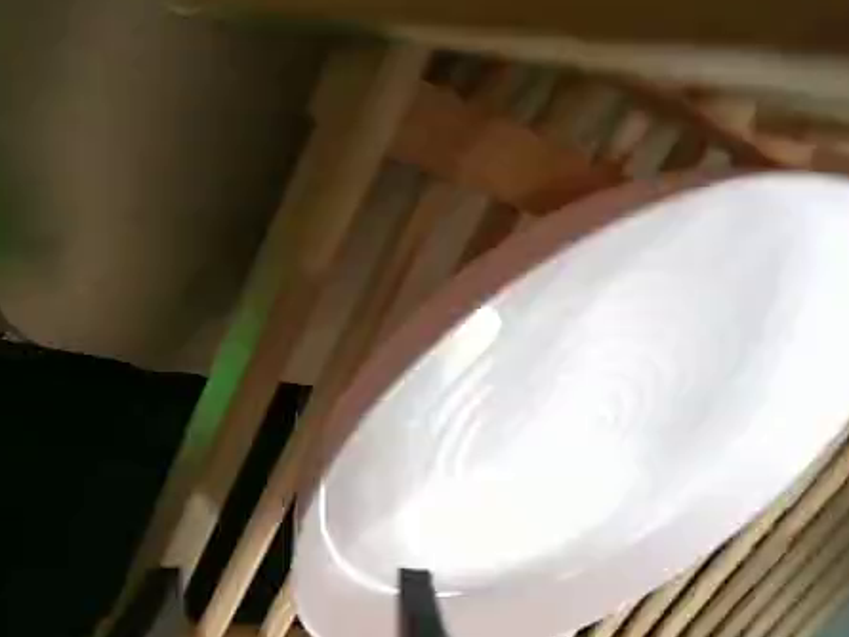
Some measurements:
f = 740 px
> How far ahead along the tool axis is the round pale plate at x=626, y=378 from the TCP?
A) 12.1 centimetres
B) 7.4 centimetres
B
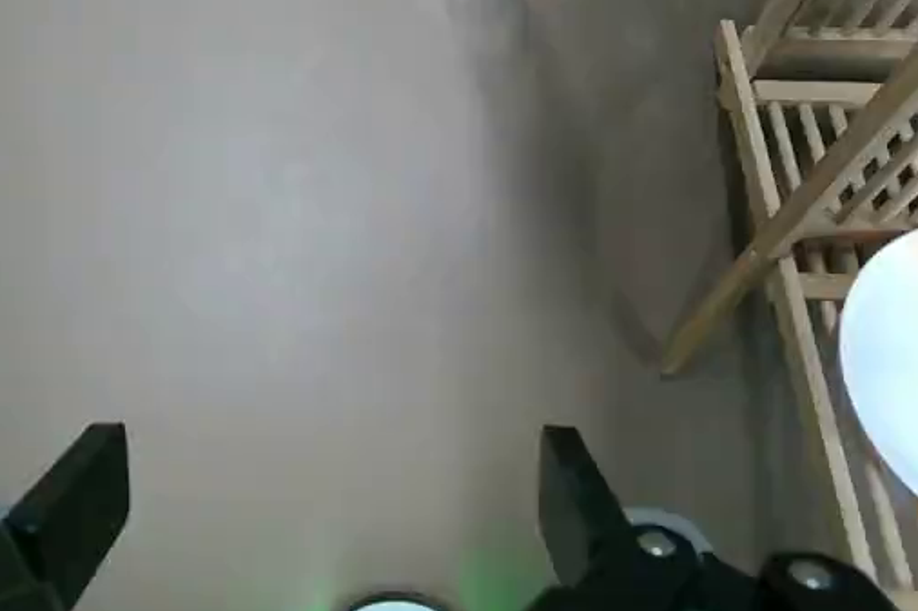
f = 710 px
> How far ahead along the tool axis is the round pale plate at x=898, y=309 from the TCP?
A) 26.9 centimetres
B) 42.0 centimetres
A
